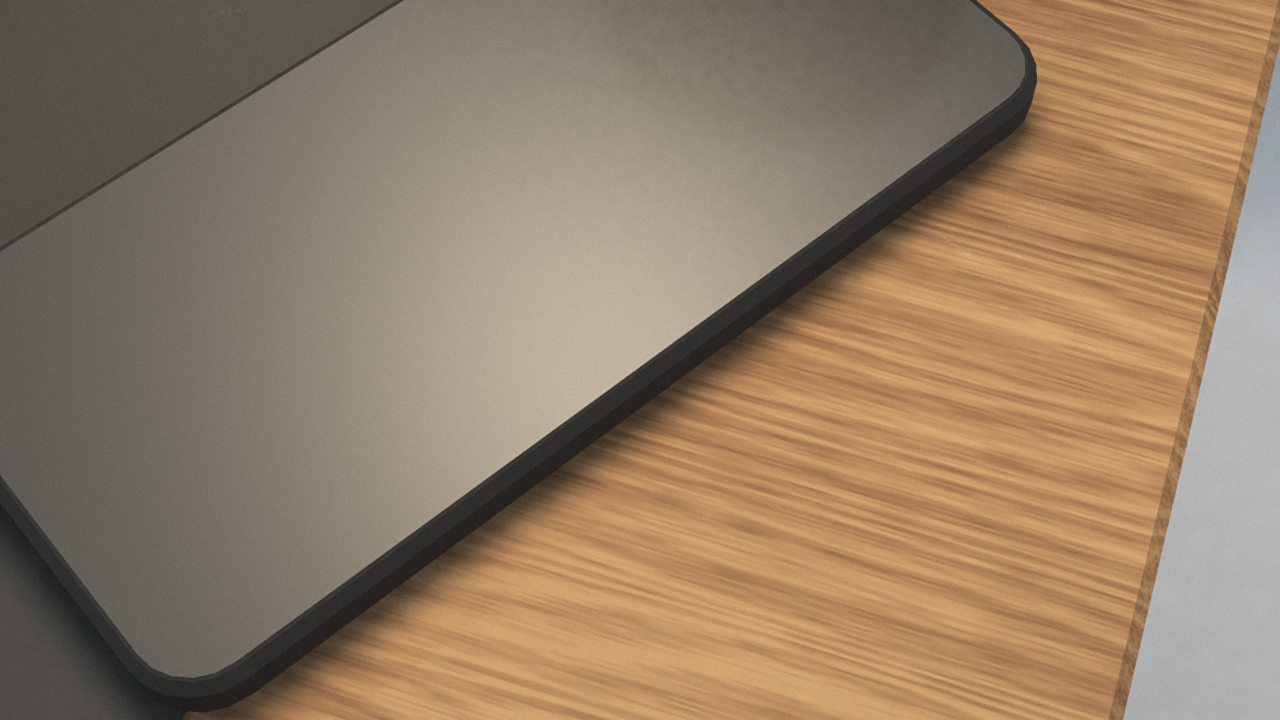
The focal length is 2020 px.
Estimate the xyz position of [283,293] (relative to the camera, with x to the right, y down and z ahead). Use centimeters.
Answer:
(-4.9, -0.9, 27.9)

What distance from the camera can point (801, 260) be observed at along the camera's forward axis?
28.2 centimetres

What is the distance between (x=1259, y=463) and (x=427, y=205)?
770mm

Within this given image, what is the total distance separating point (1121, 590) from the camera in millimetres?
265

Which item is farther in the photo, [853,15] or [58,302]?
[853,15]

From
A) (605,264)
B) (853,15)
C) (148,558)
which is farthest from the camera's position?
(853,15)

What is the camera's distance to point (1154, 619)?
938 millimetres

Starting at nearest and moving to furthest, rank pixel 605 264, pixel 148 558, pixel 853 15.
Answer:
pixel 148 558 → pixel 605 264 → pixel 853 15

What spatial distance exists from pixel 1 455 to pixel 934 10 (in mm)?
149

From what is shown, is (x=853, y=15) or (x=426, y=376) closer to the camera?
(x=426, y=376)

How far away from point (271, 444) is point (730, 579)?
0.063m

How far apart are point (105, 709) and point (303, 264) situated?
0.066m

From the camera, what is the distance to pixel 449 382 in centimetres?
27.2

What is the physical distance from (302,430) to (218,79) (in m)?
0.069

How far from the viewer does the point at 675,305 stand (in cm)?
27.8

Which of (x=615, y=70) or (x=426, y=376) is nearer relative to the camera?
(x=426, y=376)

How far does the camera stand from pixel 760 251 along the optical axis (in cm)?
28.2

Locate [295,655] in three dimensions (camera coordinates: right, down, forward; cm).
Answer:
(-4.4, 3.8, 25.7)

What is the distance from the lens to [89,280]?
280 millimetres

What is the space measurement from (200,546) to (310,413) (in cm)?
2.3

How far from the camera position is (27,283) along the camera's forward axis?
0.280 meters

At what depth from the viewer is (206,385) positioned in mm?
272

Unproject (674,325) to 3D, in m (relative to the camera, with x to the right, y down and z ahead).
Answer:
(0.005, -0.005, 0.276)
